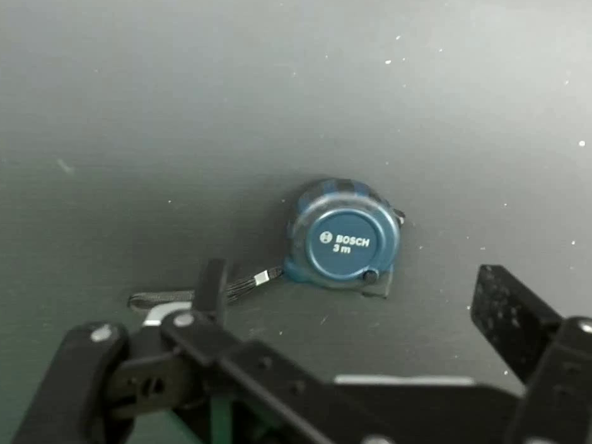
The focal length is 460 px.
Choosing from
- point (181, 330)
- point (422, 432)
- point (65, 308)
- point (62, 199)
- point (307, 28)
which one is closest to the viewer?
point (422, 432)

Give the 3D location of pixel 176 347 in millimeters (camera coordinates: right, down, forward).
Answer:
(-28, 29, 105)

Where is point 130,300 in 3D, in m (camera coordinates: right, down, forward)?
(-0.108, 0.051, 0.295)

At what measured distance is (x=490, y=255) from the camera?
0.295 m

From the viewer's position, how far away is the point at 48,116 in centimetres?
25.9

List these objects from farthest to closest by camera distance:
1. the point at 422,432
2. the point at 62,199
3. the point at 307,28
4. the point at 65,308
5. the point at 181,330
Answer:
the point at 65,308
the point at 62,199
the point at 307,28
the point at 181,330
the point at 422,432

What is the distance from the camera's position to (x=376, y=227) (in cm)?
24.5

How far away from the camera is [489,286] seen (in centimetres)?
15.4

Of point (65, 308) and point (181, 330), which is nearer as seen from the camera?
point (181, 330)

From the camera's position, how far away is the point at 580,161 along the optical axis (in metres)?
0.280

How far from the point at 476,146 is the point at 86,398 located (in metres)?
0.250

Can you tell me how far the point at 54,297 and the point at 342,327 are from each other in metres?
0.190

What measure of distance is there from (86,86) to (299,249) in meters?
0.151

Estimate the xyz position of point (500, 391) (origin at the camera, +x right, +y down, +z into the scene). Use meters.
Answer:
(0.042, 0.035, 0.098)

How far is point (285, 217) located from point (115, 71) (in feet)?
0.420

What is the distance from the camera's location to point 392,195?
0.924 feet

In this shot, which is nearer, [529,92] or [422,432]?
[422,432]

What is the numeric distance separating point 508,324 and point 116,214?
22.4 cm

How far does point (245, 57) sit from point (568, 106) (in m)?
0.183

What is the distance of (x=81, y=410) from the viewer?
8.1 centimetres

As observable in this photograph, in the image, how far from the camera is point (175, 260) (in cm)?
28.9

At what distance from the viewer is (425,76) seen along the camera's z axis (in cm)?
26.2

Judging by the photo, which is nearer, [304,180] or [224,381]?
[224,381]
